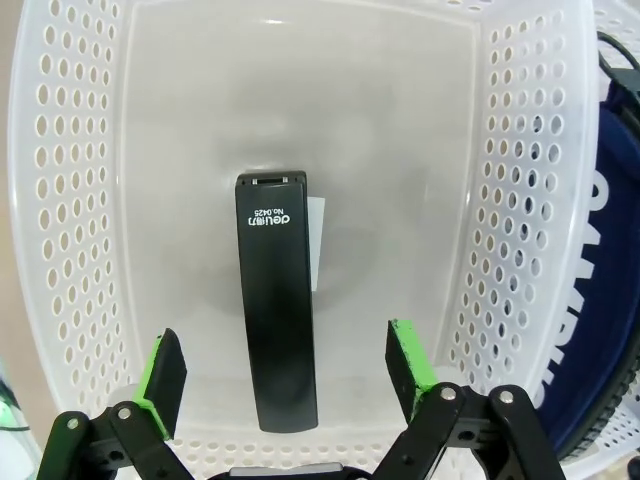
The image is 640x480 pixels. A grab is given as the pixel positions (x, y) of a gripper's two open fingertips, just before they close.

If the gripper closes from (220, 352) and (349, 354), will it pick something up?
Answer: Yes

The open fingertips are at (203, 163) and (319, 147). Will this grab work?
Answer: No

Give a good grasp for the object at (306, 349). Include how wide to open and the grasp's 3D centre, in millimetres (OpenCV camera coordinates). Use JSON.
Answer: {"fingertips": [[230, 298], [333, 292]], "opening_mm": 50, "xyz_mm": [-19, 23, 174]}

